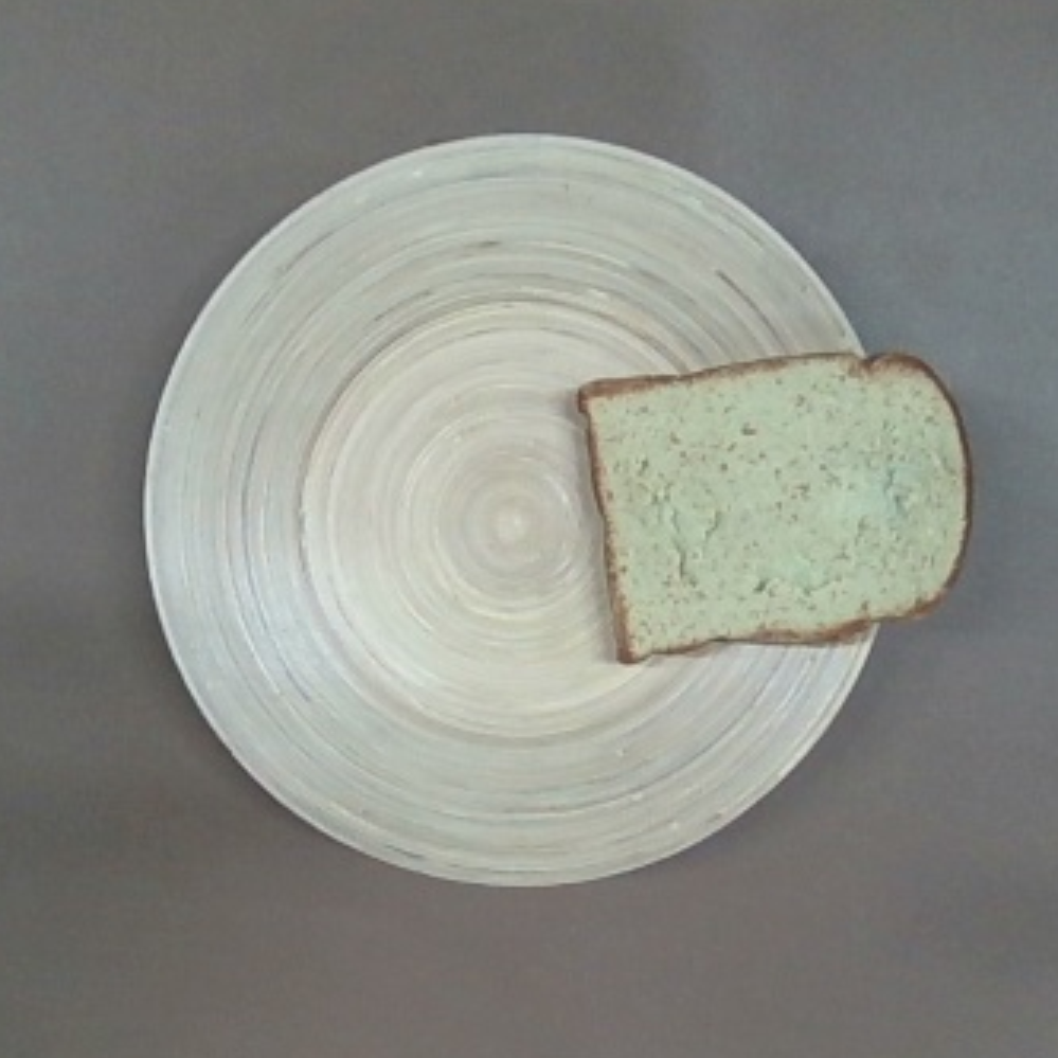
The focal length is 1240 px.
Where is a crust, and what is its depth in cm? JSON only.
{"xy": [891, 363], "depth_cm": 45.5}
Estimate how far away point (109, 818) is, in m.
0.565
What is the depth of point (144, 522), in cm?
54.0
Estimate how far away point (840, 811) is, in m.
0.555
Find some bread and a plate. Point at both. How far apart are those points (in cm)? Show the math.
Bread: at (786, 500), depth ≈ 47.9 cm
Plate: at (376, 554), depth ≈ 52.7 cm
Gap in the image plane ≈ 16.4 cm
Depth gap = 52.7 - 47.9 = 4.8 cm
Straight-line distance = √(gap in the image plane² + depth gap²) = √(16.4² + 4.8²) = 17.1 cm
